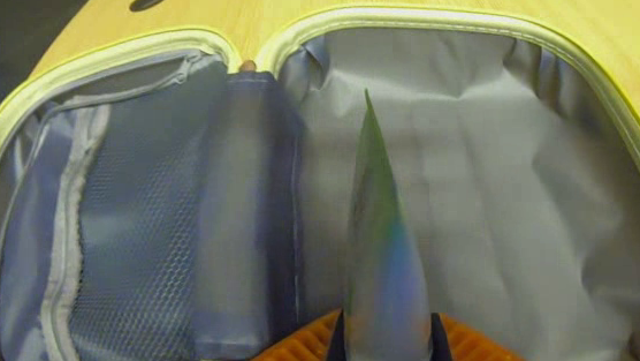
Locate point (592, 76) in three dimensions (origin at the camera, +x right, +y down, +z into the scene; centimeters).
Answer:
(19.7, -8.7, 20.6)

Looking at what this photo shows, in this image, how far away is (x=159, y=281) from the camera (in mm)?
204

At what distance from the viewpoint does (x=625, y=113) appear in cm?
18.0

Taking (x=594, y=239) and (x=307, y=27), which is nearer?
(x=594, y=239)

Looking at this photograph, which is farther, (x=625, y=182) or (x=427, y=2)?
(x=427, y=2)

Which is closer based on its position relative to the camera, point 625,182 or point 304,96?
point 625,182

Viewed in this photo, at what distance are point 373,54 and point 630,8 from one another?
1.495 feet

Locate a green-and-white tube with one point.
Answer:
(378, 258)

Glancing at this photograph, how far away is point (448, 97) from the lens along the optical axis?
0.885ft

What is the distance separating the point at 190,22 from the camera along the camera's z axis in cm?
37.6

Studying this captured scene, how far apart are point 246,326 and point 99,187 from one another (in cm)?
18.8

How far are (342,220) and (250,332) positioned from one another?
0.11m

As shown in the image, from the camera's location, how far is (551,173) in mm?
221

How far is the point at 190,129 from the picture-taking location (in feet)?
0.86

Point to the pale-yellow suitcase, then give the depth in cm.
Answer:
[449, 15], 23.5 cm

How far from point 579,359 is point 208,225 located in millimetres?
222

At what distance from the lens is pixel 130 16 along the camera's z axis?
0.40 metres

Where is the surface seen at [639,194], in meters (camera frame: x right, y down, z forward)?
(0.197, 0.013, 0.167)

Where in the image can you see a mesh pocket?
[128,224]

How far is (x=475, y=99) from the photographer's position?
0.27 metres
